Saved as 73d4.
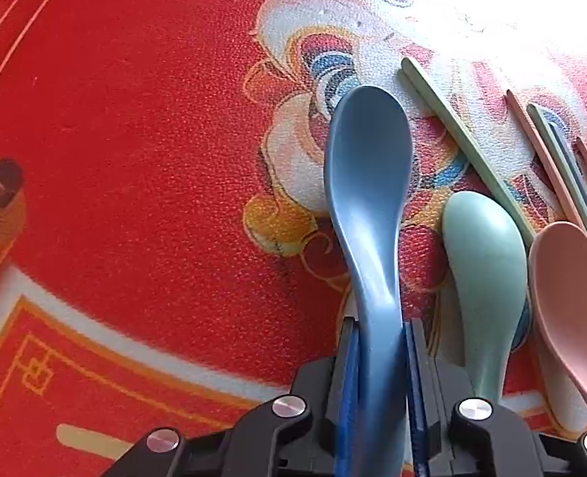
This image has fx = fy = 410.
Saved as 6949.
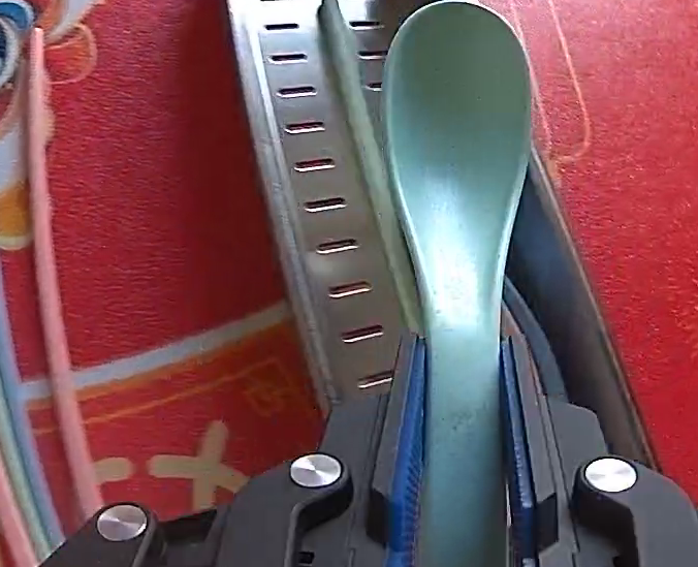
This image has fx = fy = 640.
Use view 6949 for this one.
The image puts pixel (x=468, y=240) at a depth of 13.0 cm.
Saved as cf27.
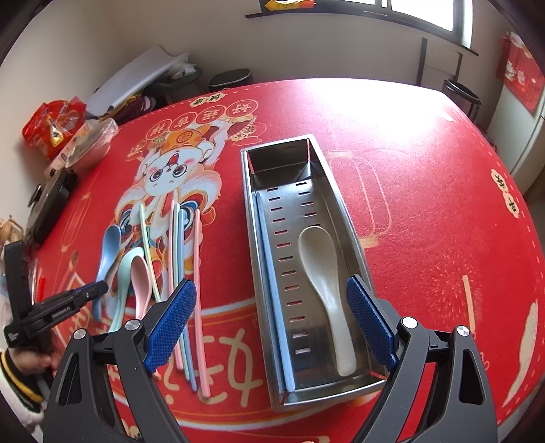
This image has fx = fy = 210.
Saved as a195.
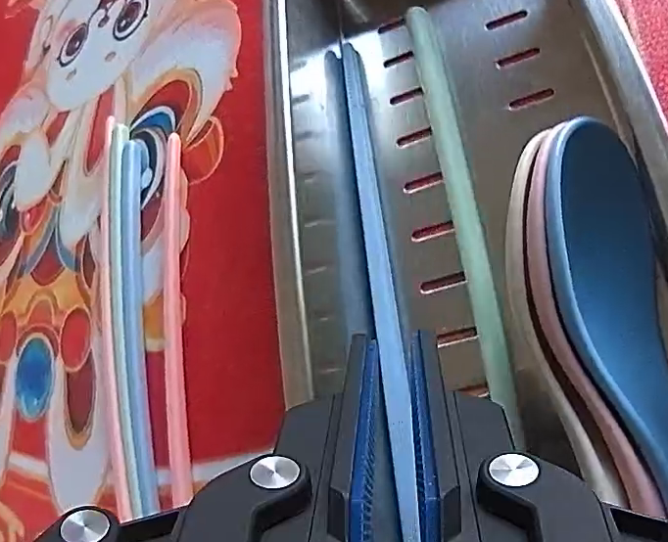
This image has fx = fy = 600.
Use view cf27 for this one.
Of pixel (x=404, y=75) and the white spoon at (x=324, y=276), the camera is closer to the white spoon at (x=324, y=276).
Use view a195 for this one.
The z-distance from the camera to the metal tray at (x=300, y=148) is 16.0 cm.
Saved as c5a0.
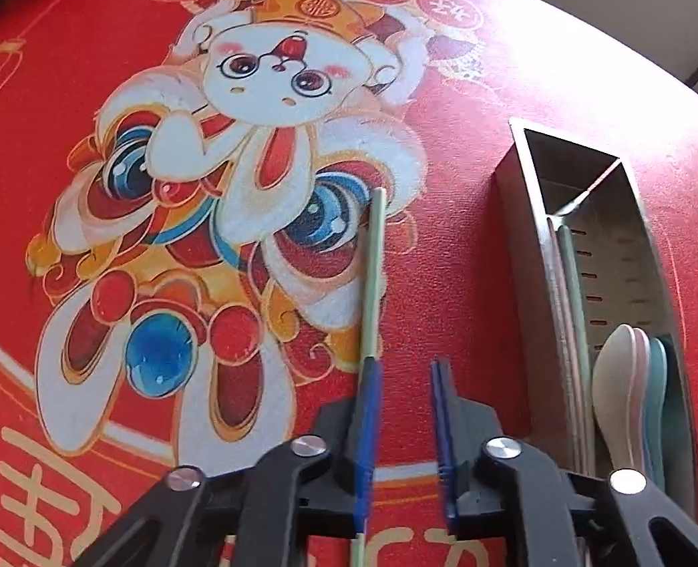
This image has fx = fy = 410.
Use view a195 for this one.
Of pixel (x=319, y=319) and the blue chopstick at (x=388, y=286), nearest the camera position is pixel (x=319, y=319).
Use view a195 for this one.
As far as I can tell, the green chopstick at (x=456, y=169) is 17.3 cm from the camera.
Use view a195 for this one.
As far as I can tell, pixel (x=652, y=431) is 10.8 cm from the camera.
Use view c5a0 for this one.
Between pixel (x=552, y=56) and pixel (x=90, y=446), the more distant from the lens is pixel (x=552, y=56).
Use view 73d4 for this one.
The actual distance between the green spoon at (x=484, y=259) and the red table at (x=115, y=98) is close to 15.9 cm.
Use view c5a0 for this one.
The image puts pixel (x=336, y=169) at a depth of 22.5 cm.
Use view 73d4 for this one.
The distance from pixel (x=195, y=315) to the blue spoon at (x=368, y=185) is 7.1 cm.
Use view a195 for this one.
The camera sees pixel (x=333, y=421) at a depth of 9.6 cm.
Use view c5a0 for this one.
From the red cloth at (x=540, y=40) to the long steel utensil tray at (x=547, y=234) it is 29.8 cm.
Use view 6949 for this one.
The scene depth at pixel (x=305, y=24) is 24.7 cm.
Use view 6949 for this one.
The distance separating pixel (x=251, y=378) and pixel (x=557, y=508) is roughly 13.7 cm.
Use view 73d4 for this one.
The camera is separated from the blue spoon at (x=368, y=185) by 13.7 cm.
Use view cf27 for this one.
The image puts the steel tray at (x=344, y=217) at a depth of 18.5 cm.
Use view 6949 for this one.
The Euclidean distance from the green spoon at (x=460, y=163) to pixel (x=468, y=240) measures 1.9 cm.
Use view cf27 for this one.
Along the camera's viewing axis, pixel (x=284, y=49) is 84.9 cm out.
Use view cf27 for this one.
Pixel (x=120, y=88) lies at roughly 63.6 cm from the camera.
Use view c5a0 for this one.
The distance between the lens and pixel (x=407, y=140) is 24.3 cm.
